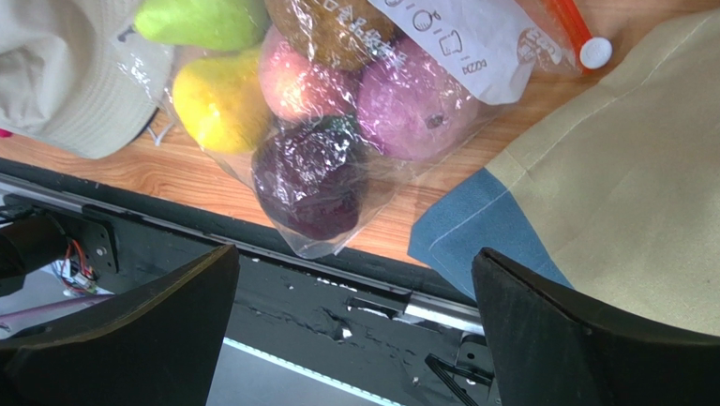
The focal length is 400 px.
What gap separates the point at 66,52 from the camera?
0.30m

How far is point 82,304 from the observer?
21.54 inches

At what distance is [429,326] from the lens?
346 millimetres

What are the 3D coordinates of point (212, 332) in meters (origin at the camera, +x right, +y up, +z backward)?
(-0.045, -0.040, -0.122)

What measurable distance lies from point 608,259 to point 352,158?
135mm

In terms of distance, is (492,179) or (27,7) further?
(27,7)

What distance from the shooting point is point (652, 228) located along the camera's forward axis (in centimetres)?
14.7

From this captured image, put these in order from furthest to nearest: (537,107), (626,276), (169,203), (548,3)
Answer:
(169,203) > (537,107) > (548,3) > (626,276)

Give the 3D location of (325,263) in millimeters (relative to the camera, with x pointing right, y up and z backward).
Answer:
(-32, -56, -373)

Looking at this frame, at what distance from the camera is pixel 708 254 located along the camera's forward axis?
135 mm

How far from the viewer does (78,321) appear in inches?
3.19

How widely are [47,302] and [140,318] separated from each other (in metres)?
0.67

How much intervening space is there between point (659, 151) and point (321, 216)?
174 mm

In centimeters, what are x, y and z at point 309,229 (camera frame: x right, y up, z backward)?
(-3.2, -1.7, -26.0)

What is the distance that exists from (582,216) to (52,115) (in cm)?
40.8

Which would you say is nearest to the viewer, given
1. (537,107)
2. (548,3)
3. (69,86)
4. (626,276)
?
(626,276)

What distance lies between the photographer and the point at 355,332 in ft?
1.24

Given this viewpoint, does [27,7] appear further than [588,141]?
Yes

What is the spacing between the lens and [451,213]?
245mm

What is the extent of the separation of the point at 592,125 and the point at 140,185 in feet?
1.37

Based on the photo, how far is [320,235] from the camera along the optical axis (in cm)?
26.7

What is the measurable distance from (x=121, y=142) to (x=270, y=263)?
0.627 ft

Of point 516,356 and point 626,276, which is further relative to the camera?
point 626,276
